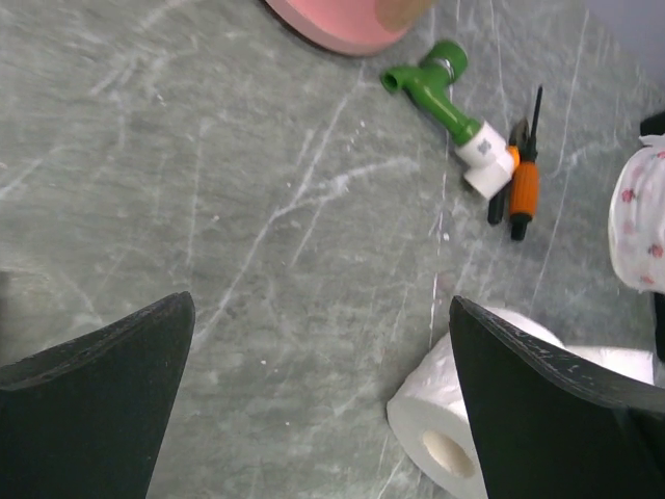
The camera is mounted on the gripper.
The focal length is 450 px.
Question: Can you tell how far the spot at pixel column 87, row 369 is from the camera?
(A) 4 centimetres
(B) 9 centimetres
Answer: B

Question: Can you tell how far the spot at pixel column 547, row 154 is from the camera?
(A) 54 centimetres
(B) 33 centimetres
(C) 87 centimetres
Answer: A

Question: Can you tell how far the spot at pixel column 663, row 318 is from the camera?
(A) 63 centimetres
(B) 118 centimetres
Answer: A

